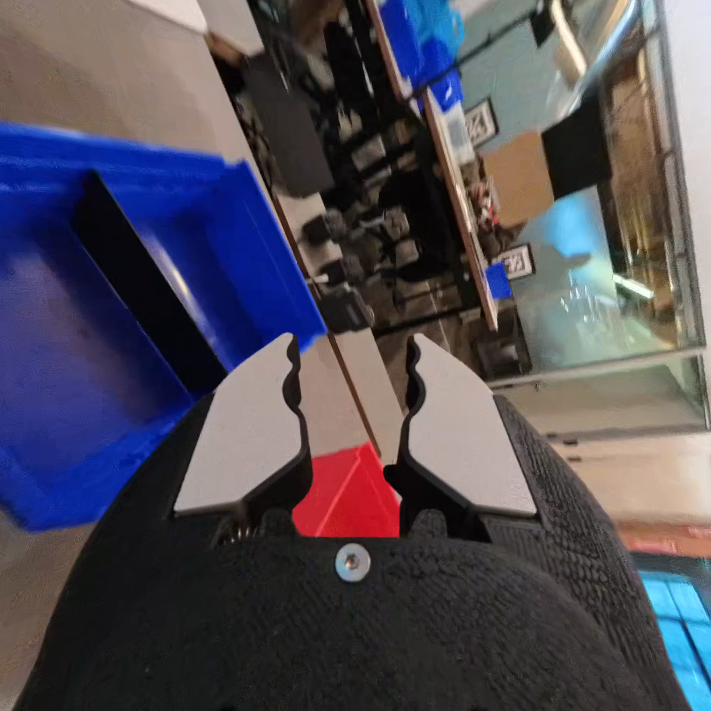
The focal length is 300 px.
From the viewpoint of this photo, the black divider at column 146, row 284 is 259 mm away.
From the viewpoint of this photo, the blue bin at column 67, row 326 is 250 mm away.
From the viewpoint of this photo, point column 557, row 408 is 3813 mm away.
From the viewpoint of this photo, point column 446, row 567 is 49 mm away.
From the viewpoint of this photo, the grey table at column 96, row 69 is 315 mm away.
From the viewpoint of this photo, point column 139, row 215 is 308 mm away.
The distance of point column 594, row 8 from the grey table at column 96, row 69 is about 4589 mm.
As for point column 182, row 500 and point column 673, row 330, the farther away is point column 673, row 330.
